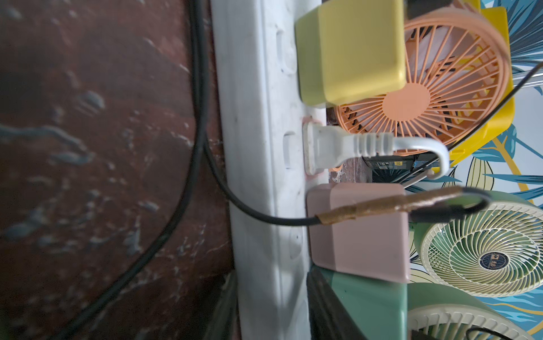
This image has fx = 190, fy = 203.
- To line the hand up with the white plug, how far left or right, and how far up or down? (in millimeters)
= right: 30; up: 54
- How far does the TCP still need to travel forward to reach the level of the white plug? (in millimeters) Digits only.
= 29
